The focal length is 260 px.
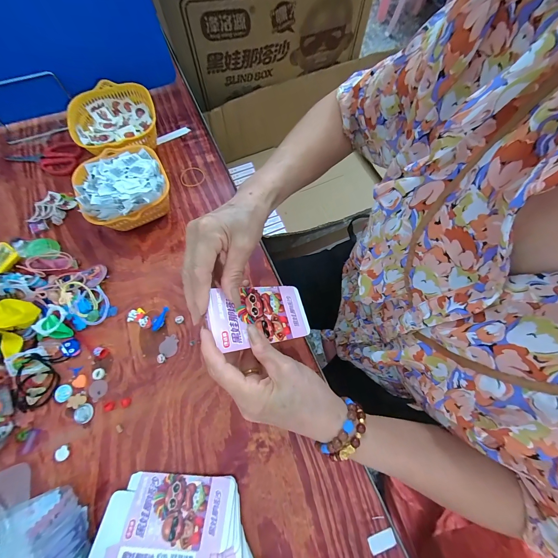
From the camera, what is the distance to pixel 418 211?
22.3cm

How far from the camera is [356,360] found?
0.431 meters

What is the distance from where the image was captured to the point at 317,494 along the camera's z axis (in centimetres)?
32.6

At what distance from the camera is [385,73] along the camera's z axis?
267 millimetres

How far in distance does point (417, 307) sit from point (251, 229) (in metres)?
0.184

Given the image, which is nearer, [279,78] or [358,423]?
[358,423]

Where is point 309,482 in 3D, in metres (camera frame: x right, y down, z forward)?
(0.039, 0.260, 0.330)

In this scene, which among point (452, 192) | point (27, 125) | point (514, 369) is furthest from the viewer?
point (27, 125)

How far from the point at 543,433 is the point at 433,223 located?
0.153 metres

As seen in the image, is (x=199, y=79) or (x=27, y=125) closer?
(x=27, y=125)

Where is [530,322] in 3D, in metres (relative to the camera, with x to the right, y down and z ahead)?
(0.158, 0.027, 0.162)

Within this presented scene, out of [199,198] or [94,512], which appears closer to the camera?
[94,512]

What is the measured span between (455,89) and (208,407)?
1.420ft

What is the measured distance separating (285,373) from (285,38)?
79.3 cm

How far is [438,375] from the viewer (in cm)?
23.4

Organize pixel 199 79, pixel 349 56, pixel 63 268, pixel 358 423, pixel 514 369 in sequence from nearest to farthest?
pixel 514 369, pixel 358 423, pixel 63 268, pixel 199 79, pixel 349 56

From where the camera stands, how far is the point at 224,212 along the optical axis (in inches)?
10.11

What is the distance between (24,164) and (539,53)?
0.737 meters

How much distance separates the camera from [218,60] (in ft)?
2.093

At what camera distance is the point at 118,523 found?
29.9 cm

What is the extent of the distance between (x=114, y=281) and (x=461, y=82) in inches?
19.19

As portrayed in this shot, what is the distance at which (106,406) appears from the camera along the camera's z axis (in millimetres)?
348

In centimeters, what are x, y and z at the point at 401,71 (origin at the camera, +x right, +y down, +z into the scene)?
(12.0, -20.2, 25.2)
